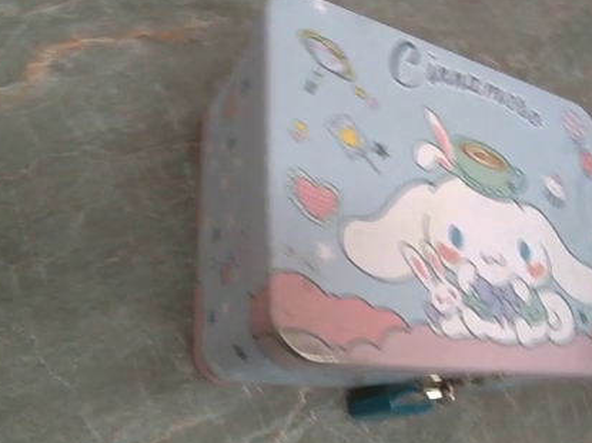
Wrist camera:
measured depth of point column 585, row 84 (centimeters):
43.3
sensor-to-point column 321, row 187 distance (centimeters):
17.3
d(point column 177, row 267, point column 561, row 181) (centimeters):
16.4
